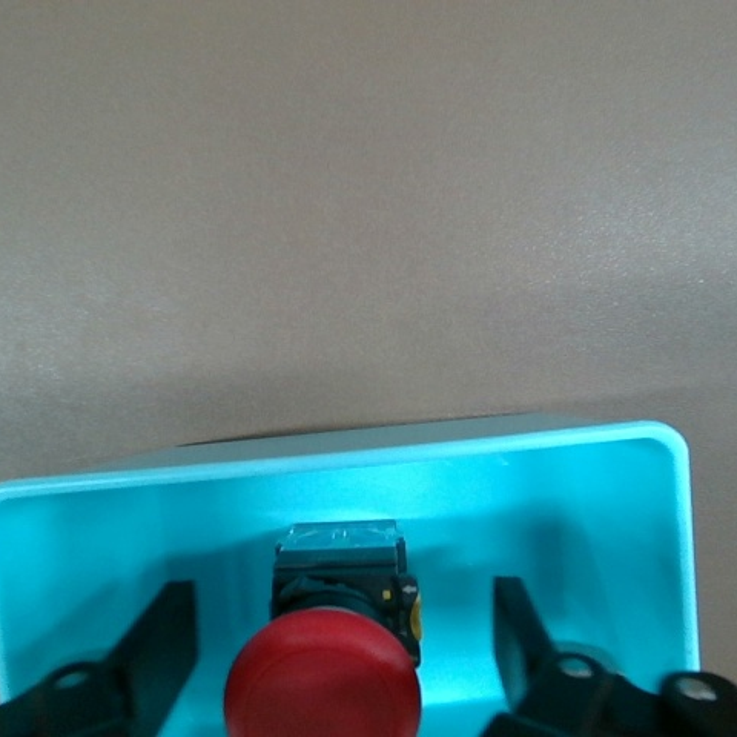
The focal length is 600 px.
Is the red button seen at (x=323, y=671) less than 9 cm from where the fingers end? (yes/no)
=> yes
